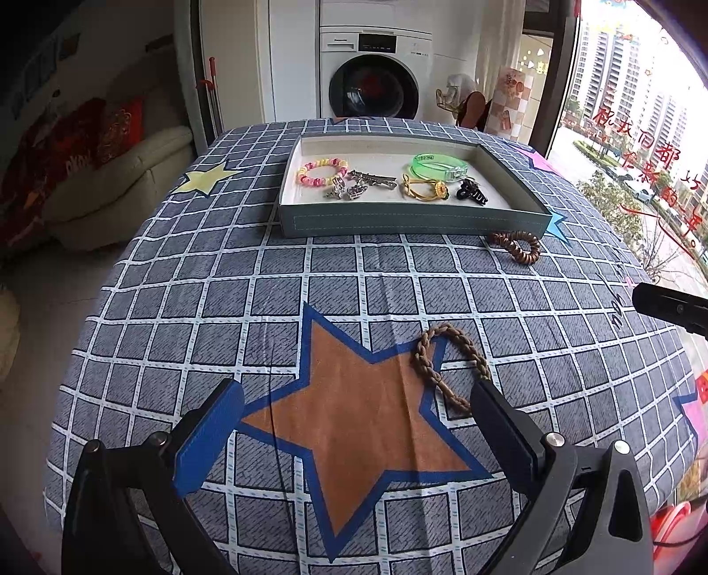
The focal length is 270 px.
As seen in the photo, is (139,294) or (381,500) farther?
(139,294)

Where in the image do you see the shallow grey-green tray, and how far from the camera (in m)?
(412, 219), 0.238 m

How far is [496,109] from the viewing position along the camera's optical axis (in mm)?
875

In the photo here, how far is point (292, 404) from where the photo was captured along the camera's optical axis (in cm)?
15.2

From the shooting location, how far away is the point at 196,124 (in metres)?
0.954

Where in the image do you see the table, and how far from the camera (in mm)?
(310, 274), 212 mm

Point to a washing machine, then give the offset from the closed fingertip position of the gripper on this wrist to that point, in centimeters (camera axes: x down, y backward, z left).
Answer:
(375, 84), offset (-113.4, -92.4, -9.2)

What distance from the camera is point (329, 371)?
167mm

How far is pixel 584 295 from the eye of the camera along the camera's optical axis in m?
0.215

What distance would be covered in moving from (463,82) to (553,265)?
1.406 metres

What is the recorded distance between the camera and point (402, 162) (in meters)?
0.353

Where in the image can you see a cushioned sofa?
[120, 177]

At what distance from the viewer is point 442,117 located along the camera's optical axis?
1269mm

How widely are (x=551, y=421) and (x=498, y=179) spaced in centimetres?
32.9

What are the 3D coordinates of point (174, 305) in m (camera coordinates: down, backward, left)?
(0.003, -0.193, 0.153)

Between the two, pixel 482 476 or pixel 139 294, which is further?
pixel 139 294

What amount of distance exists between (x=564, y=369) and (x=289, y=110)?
1.663m

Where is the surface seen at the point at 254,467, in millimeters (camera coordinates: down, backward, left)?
(94, -127, 58)

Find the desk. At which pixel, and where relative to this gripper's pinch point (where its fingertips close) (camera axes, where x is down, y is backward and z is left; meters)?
[221, 288], offset (-0.046, -0.072, 0.109)

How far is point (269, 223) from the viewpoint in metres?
0.260

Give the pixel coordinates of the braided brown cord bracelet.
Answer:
[449,367]

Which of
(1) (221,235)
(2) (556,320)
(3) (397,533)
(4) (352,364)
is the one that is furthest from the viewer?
(1) (221,235)

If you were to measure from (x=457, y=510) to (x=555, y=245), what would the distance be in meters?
0.302
